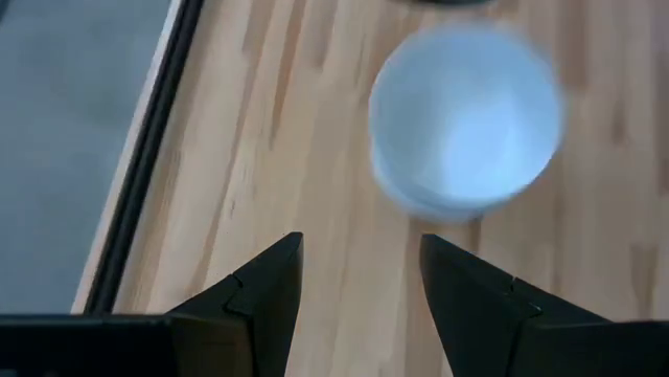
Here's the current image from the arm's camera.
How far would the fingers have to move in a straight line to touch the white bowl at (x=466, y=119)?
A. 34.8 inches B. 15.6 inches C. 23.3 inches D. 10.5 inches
D
